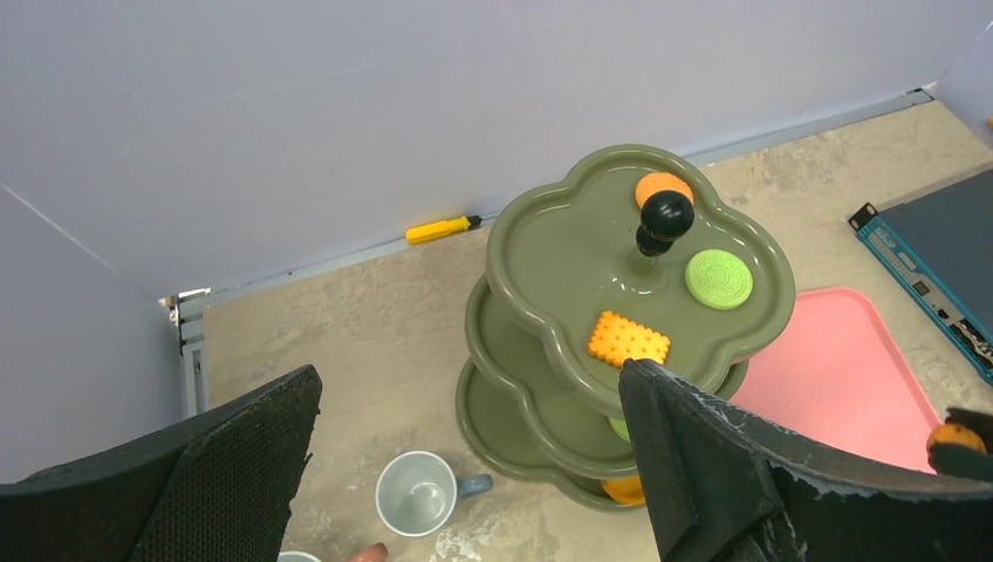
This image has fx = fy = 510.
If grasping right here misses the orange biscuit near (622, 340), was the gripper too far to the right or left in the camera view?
left

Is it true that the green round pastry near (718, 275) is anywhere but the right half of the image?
no

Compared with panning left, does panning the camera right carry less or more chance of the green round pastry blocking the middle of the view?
more

